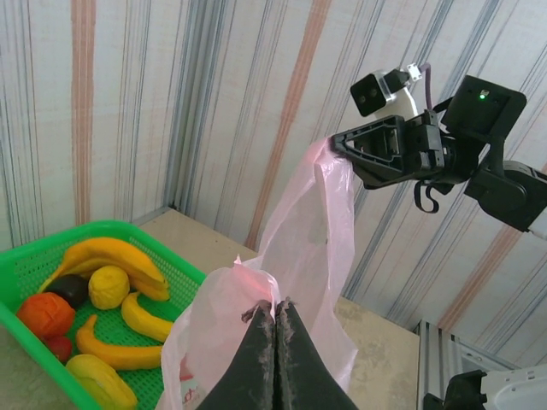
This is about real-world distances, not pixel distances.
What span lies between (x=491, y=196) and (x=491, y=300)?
48.1cm

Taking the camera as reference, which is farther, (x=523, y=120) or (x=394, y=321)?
(x=394, y=321)

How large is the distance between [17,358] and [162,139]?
538mm

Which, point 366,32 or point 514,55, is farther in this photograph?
point 366,32

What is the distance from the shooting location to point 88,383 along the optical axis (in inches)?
17.05

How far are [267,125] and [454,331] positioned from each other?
66.3cm

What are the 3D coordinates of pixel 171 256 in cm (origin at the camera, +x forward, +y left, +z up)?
(62.0, 18.4, -10.0)

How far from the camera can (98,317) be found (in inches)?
22.39

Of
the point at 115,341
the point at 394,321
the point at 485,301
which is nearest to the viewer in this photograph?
the point at 115,341

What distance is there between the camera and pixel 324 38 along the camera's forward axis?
69.5cm

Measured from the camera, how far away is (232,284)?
118mm

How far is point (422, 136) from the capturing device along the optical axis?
0.332m

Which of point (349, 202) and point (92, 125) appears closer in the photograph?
point (349, 202)

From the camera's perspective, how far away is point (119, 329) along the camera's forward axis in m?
0.560

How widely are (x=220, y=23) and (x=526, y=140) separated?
680mm

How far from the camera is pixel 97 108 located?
0.635 metres

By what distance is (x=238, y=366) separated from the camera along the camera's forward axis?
6.6 centimetres

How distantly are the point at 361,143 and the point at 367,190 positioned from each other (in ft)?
1.394

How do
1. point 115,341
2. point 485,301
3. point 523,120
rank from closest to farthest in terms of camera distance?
point 115,341
point 523,120
point 485,301

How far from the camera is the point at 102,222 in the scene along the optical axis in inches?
25.63

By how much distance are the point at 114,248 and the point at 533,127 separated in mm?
782

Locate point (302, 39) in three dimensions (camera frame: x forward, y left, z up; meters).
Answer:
(0.713, -0.069, 0.351)

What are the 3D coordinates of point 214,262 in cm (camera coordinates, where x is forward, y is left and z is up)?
(79.3, 13.1, -14.2)
